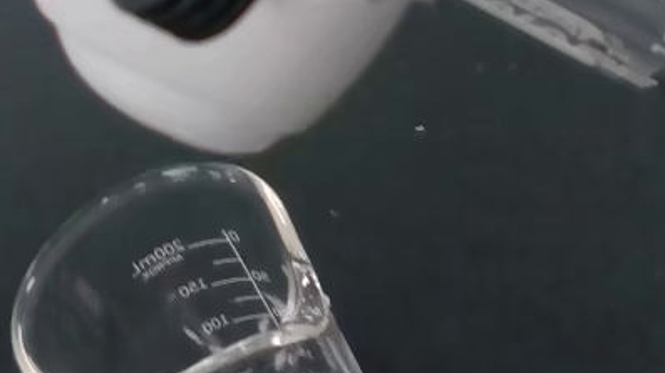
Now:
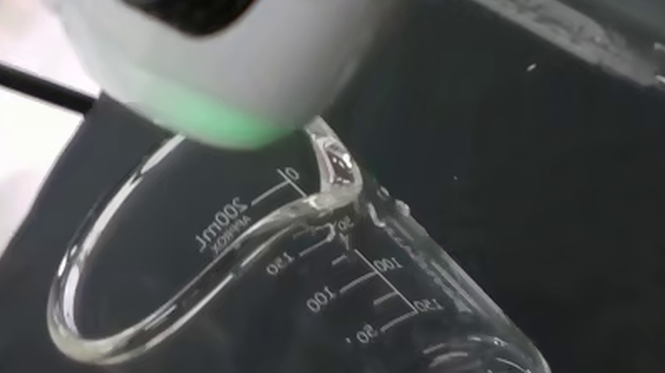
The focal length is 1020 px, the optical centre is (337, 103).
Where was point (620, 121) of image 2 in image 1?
[484, 216]
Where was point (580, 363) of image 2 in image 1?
out of view
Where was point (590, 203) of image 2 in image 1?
[444, 284]
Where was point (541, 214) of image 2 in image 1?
[401, 278]
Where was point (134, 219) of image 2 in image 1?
[88, 244]
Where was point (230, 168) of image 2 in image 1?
[181, 215]
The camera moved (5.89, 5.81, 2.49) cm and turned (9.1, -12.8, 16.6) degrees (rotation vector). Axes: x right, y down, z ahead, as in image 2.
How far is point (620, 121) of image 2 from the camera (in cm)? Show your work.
Same point in image 1: (484, 216)
Lens distortion: small
Without the rotation = (484, 216) rotated by (-9.1, 12.8, -16.6) degrees = (788, 309)
Shift in y = 309 - 121 = 188 px
Pixels from centre = 309 - 103 = 206 px
Depth = (focal length · move down - pixels from centre · move ahead) / shift = (1020 · 5.81 - 206 · 2.49) / 188 = (5926.2 - 512.94) / 188 = 5413.26 / 188 = 28.8 cm
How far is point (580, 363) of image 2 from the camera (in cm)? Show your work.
Same point in image 1: out of view, so can't triangulate
Estimated depth ≈ 23.7 cm
